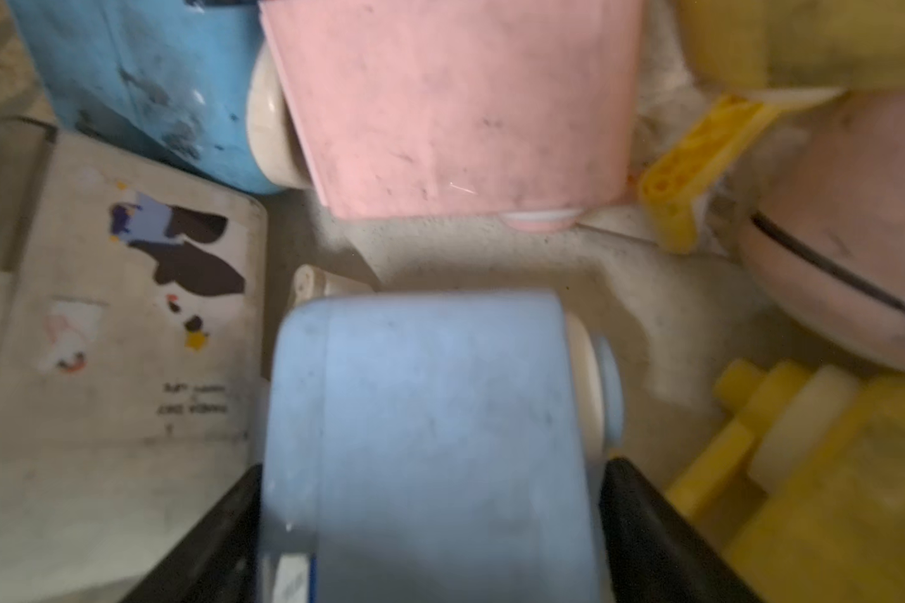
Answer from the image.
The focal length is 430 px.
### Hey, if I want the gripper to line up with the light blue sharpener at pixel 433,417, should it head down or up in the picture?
up

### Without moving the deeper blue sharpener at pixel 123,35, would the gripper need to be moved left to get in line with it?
yep

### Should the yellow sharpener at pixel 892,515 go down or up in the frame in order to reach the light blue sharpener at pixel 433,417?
up

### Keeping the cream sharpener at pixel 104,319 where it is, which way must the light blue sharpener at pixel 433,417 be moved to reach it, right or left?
left

